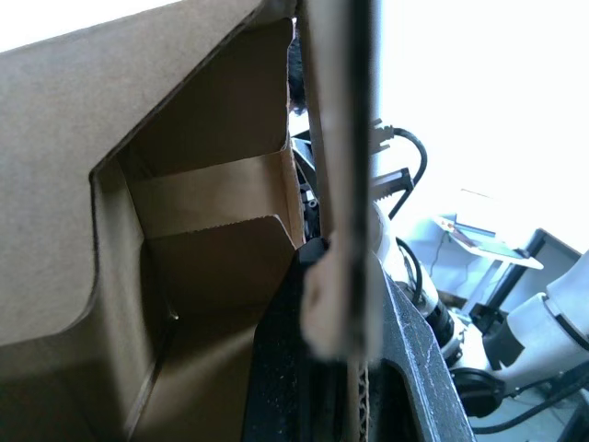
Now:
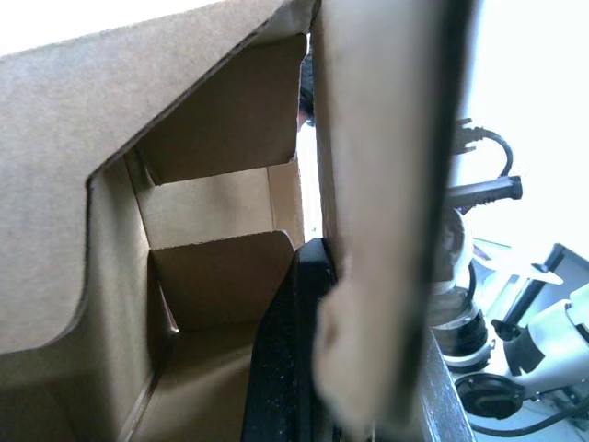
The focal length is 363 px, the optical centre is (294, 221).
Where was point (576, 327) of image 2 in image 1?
[556, 317]
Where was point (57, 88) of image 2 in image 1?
moved
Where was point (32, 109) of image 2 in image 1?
moved
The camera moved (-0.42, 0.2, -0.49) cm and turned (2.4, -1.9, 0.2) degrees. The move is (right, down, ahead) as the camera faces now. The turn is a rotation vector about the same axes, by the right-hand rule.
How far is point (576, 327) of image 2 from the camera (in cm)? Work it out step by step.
Match in image 1: (556, 317)
Lens distortion: small
Corrected for the turn = (556, 317) rotated by (-2.4, 1.9, -0.2) degrees = (579, 335)
Shift in y = 335 - 327 = 8 px, too small to triangulate
Depth: about 29.4 cm
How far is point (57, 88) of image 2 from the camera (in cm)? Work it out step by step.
Match in image 1: it moved, so can't triangulate
Depth: about 4.7 cm
